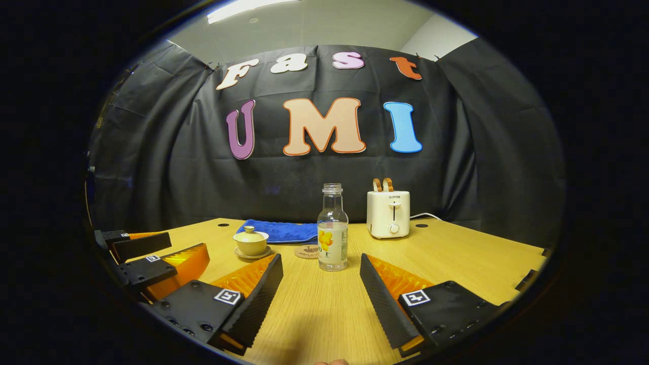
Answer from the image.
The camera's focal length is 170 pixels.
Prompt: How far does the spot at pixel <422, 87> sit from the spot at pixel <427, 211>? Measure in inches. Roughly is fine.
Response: The distance is about 32 in.

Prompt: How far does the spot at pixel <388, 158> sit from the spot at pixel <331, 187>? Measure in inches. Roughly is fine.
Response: The distance is about 19 in.

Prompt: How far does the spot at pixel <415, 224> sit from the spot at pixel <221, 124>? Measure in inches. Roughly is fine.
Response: The distance is about 46 in.

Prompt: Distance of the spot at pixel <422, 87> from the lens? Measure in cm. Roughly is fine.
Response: About 65 cm.

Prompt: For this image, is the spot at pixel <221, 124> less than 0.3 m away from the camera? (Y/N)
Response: N

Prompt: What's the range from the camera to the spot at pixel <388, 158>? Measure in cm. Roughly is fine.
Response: Around 68 cm.

